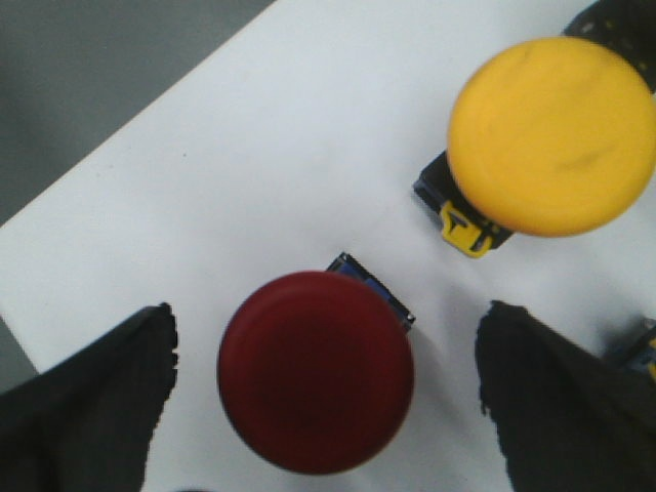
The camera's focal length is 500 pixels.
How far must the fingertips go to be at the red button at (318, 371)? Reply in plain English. roughly 2.3 cm
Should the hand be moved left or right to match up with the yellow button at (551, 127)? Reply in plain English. I'm going with right.
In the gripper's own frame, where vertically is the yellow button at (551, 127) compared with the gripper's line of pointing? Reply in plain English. I'd say 5.6 cm up.
